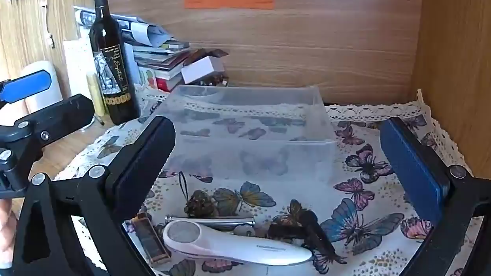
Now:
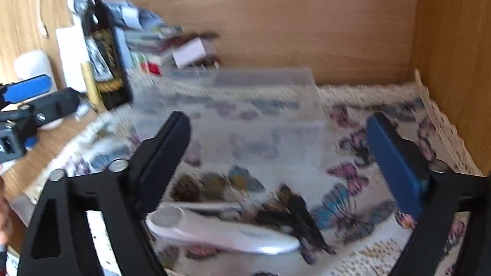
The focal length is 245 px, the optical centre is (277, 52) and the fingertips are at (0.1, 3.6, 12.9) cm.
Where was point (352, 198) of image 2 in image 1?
[359, 212]
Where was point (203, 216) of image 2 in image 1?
[217, 230]
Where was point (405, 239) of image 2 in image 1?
[415, 246]
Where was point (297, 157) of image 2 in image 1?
[306, 173]
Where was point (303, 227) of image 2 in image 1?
[315, 239]
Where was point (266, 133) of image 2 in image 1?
[275, 150]
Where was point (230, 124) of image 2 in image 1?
[239, 141]
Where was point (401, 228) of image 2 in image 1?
[407, 239]
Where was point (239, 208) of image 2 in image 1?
[252, 222]
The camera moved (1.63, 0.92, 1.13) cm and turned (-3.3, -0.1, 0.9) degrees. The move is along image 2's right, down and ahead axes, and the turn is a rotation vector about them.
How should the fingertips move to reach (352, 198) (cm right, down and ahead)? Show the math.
Match in image 1: (359, 212)
Lens distortion: too large to triangulate
Estimated depth ≈ 23.5 cm
Right of the camera ≈ 8.6 cm
Down from the camera ≈ 16.7 cm
Offset = (right, down, depth) - fingertips = (8.6, 16.7, 23.5) - (0.1, 3.6, 12.9) = (8.5, 13.1, 10.6) cm
Between the fingers? no
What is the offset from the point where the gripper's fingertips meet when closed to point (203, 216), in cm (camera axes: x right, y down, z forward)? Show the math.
Match in image 1: (217, 230)
Lens distortion: too large to triangulate
Estimated depth ≈ 20.8 cm
Right of the camera ≈ -7.9 cm
Down from the camera ≈ 17.3 cm
Offset = (right, down, depth) - fingertips = (-7.9, 17.3, 20.8) - (0.1, 3.6, 12.9) = (-8.0, 13.7, 7.9) cm
Between the fingers? no
